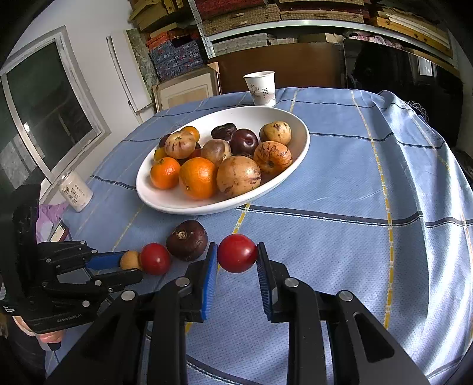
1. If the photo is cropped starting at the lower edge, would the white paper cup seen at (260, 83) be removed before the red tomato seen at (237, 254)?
No.
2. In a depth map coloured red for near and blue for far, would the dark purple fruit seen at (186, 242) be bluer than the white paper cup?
No.
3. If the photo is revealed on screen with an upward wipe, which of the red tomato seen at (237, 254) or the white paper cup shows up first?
The red tomato.
